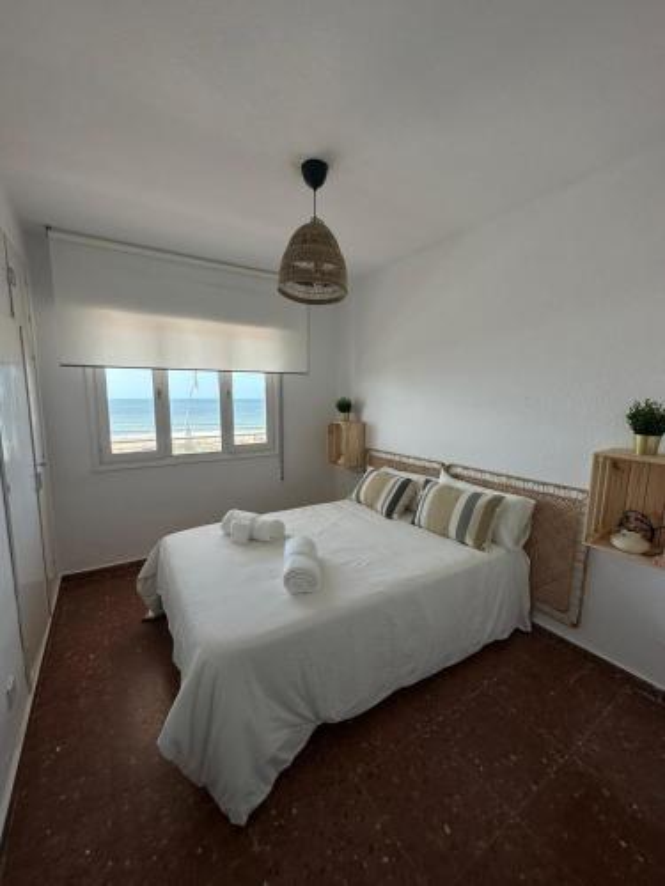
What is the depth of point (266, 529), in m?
2.150
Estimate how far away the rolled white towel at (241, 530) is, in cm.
211.5
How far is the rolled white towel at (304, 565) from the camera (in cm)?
160.2
